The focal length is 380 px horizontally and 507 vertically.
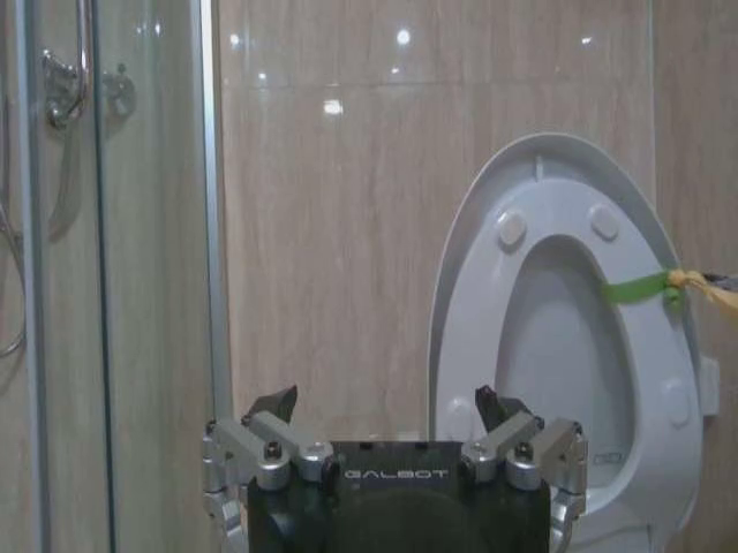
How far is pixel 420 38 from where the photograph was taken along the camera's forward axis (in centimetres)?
93.5

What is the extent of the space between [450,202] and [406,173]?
119 millimetres

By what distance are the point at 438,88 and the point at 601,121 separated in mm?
415

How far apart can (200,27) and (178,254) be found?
40.4 cm

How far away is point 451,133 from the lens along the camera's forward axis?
92.5 cm

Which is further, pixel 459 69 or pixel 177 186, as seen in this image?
pixel 459 69

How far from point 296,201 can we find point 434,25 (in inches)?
18.86

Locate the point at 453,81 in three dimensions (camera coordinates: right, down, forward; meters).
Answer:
(0.201, -0.380, 0.940)

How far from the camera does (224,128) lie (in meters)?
0.92

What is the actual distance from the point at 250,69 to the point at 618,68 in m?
0.94

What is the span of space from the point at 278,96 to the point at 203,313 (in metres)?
0.44

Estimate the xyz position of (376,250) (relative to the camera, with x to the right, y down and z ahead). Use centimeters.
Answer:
(0.7, -5.8, 91.3)

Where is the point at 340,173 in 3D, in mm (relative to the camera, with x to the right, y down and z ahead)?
(-81, -201, 921)

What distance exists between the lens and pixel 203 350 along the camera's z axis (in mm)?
883

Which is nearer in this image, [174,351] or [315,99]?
[174,351]

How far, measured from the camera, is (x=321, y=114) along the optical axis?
3.065 feet

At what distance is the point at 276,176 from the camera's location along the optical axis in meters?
0.93

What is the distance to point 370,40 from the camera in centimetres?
93.3

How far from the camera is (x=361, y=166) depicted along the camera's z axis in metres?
0.92

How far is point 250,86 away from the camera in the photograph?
94.5 cm
